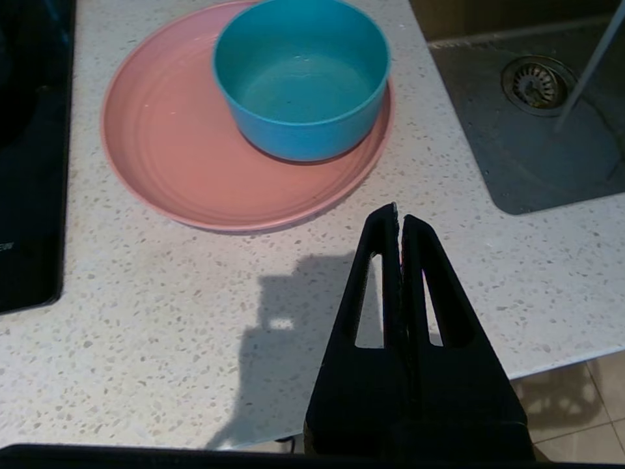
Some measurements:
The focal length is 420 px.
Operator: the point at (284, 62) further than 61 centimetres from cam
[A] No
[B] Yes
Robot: [A] No
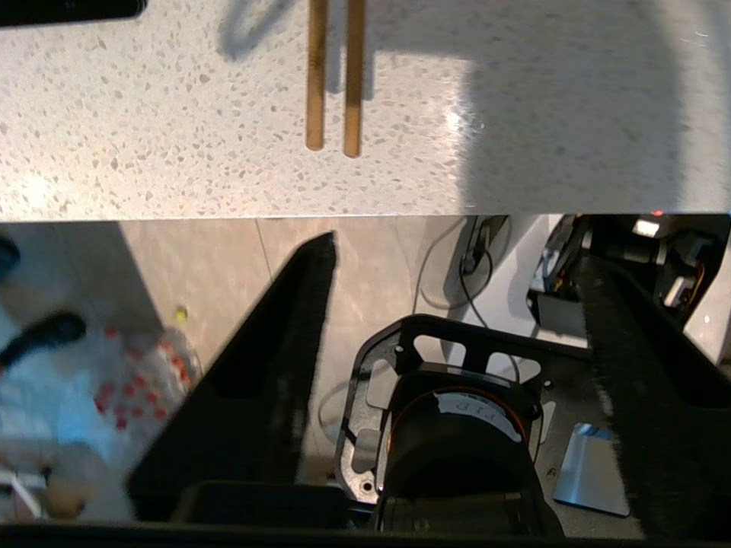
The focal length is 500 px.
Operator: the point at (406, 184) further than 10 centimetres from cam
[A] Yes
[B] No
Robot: [A] Yes
